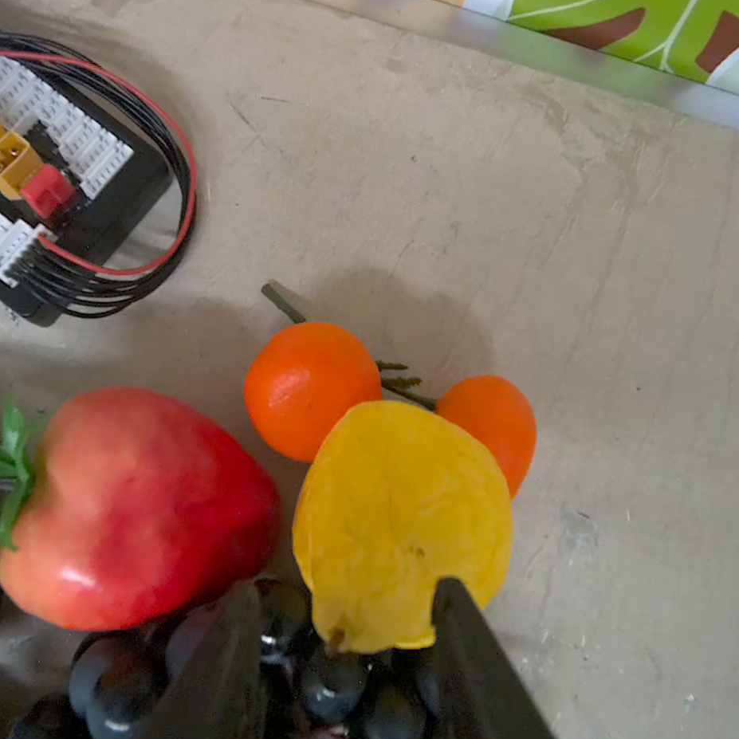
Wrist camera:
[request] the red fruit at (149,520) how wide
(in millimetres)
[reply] 67 mm
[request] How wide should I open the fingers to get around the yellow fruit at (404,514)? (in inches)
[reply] 2.1 in
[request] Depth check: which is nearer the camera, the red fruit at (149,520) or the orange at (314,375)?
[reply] the red fruit
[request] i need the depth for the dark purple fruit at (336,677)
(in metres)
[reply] 0.132 m
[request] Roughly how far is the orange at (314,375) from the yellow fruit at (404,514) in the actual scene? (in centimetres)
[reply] 4.9 cm
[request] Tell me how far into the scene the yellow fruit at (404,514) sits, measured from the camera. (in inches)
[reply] 4.9 in
